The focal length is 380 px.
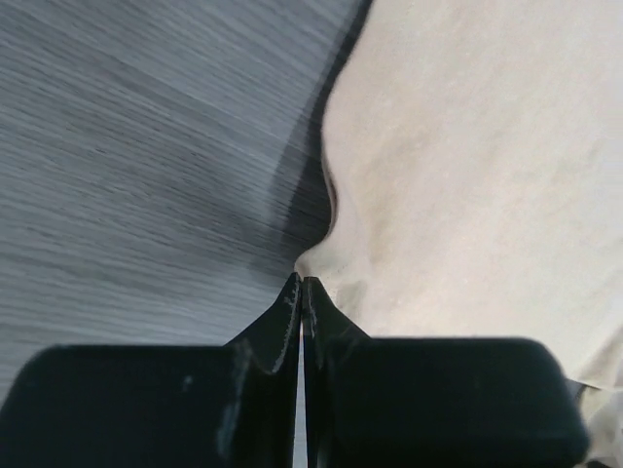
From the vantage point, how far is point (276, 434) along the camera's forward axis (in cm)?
6.2

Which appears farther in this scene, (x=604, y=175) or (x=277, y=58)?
(x=604, y=175)

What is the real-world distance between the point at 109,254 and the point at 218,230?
39 millimetres

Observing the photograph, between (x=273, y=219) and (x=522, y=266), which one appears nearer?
(x=273, y=219)

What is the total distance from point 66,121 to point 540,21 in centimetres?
20.3

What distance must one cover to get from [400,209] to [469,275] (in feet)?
0.243

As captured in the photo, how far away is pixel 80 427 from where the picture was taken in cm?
3.0

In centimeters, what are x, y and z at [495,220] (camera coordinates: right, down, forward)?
(10.3, -0.9, 21.4)

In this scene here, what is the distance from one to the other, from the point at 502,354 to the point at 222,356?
25mm

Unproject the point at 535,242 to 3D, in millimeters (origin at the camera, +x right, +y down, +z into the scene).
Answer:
(141, 4, 239)

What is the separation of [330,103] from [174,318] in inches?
4.11

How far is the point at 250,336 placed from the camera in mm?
86

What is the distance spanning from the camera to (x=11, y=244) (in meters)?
0.119

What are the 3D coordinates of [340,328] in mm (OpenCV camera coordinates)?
(7, 22, 92)

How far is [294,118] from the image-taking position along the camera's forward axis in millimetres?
144

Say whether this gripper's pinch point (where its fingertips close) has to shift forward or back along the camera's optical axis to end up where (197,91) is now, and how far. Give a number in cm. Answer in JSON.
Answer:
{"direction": "back", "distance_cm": 2.4}

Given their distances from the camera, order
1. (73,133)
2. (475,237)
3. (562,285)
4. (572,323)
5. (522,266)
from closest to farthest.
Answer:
(73,133), (475,237), (522,266), (562,285), (572,323)

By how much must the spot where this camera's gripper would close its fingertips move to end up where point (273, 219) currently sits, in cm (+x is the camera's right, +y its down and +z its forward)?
(-1.3, -2.5, 0.6)

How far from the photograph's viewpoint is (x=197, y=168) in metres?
0.135

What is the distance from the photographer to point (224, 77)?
0.419 ft

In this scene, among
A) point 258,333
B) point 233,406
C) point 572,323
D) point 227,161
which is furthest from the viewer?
point 572,323

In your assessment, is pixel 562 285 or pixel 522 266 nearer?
pixel 522 266

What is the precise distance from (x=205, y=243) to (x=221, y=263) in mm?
11

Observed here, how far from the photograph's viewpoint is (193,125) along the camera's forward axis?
12.9 centimetres

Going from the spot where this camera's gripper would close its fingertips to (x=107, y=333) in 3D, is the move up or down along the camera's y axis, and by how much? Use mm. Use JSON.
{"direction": "down", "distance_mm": 19}

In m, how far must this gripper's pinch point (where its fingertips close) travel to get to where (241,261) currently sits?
0.028

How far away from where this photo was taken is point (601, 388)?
371 mm
